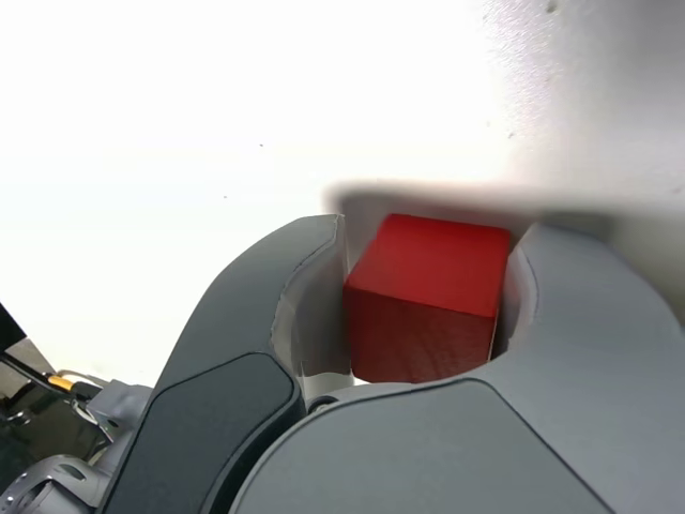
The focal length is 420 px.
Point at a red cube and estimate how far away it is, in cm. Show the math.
Pixel: (422, 289)
Edge pixels: (344, 292), (496, 313)
Span in the image = √((496 - 344)² + (313 - 292)²) = 153 px
True span ≈ 3.8 cm
Depth = focal length × true span / span in the image = 420 × 3.8 / 153 = 10.4 cm
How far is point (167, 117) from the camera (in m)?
0.158
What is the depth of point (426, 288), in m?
0.107
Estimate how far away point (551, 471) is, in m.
0.050
